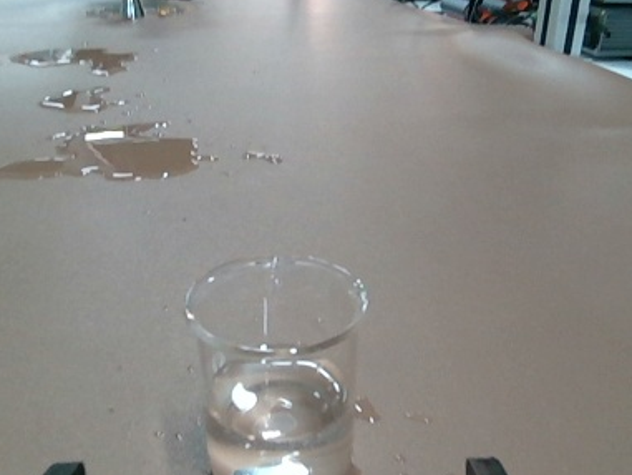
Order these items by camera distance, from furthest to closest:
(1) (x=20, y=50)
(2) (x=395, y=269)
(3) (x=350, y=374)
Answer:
1. (1) (x=20, y=50)
2. (2) (x=395, y=269)
3. (3) (x=350, y=374)

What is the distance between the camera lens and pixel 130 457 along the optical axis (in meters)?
0.208

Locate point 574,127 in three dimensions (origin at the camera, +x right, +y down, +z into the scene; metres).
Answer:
(0.207, -0.088, 0.510)

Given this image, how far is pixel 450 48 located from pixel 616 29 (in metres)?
0.203

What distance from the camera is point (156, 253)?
1.071ft

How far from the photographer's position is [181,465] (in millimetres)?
206

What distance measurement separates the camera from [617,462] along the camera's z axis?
0.679 feet

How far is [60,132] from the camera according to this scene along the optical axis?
494mm

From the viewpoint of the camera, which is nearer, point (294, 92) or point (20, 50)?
point (294, 92)

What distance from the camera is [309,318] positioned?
27.7 centimetres

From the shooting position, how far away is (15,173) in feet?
1.381

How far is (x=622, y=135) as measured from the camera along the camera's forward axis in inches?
19.51

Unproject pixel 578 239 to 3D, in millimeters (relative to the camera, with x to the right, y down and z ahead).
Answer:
(140, 1, 341)

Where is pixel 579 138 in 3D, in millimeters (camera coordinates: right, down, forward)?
(201, -75, 486)

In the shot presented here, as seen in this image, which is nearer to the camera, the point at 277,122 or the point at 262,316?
the point at 262,316

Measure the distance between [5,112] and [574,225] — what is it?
45.8 cm

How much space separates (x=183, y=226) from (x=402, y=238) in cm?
11.9

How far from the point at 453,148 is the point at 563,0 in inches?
14.00

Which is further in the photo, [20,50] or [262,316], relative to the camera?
[20,50]

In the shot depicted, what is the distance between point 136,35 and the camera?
0.847 meters

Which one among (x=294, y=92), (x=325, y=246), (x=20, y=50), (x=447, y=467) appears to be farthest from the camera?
(x=20, y=50)

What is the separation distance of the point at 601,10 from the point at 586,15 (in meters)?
0.071

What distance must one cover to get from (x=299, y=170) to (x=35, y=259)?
0.176m
